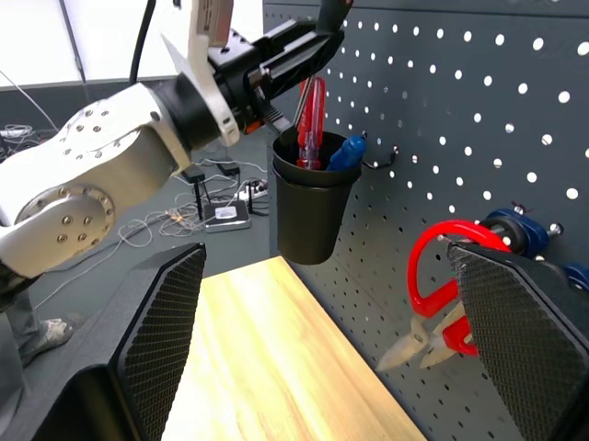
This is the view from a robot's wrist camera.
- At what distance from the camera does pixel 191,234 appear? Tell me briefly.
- Close to 172.1 cm.
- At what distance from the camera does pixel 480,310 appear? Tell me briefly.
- Close to 9.0 cm.
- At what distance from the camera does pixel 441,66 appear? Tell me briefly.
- Close to 25.0 cm.
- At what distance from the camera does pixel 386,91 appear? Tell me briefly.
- Close to 30.6 cm.
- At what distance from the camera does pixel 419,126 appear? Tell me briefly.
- Close to 28.1 cm.
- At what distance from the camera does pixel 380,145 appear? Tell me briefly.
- Close to 32.8 cm.
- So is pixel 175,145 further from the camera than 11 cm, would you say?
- Yep.
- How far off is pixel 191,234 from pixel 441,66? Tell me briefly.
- The distance is about 158.8 cm.
